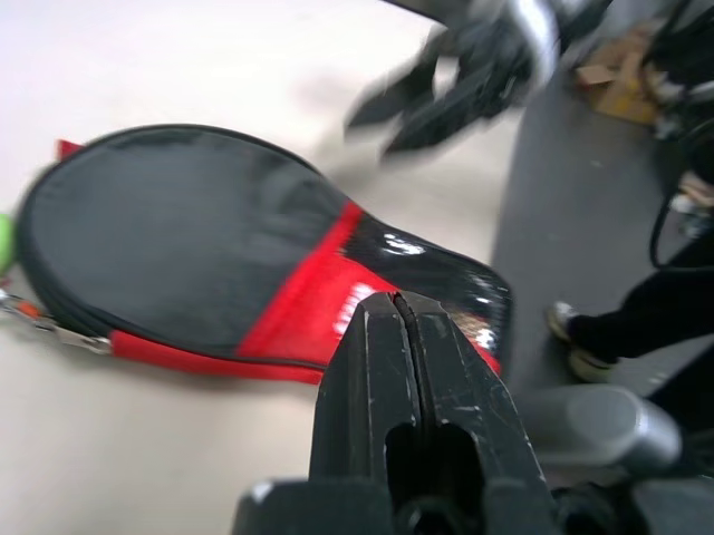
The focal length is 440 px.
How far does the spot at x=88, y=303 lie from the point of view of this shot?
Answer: 0.205 meters.
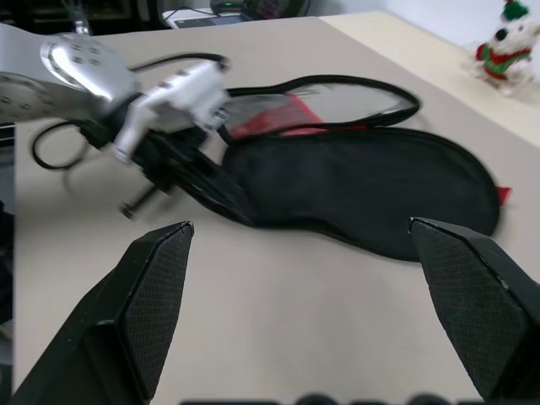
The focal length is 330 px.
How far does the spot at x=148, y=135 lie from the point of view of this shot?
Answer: 0.256 meters.
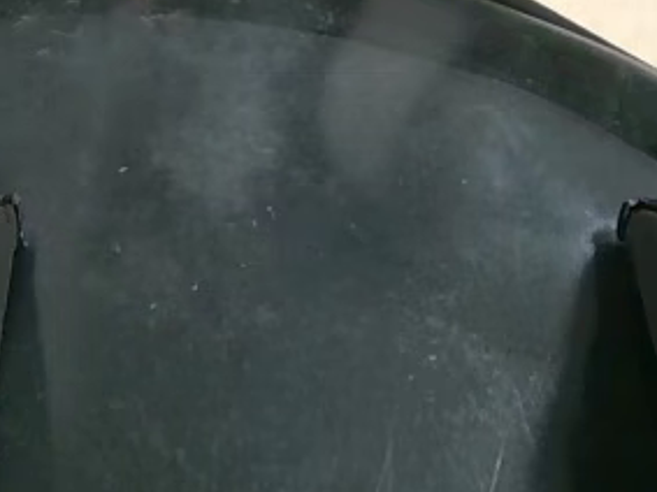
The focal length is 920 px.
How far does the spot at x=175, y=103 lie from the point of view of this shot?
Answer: 0.116 meters.
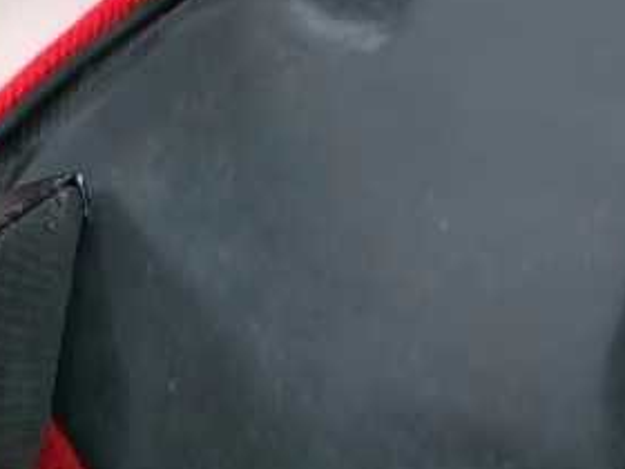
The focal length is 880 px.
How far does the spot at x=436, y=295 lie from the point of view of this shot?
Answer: 0.104 meters.
